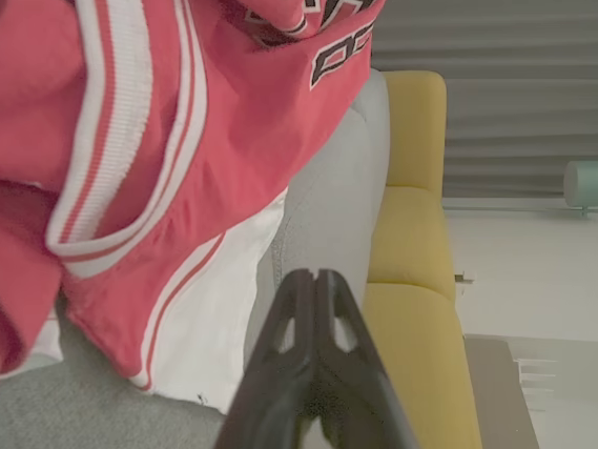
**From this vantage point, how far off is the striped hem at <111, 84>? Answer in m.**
0.12 m from the camera.

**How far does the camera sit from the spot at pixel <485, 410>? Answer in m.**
It's about 1.59 m away.

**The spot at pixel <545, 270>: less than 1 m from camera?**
No.

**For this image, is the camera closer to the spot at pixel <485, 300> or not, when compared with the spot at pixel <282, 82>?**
No.

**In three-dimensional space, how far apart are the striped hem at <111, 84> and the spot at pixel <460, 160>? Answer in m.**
About 3.82 m.

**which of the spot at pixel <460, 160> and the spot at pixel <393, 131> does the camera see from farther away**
Farther: the spot at pixel <460, 160>

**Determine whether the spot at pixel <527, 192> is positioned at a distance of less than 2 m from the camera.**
No.

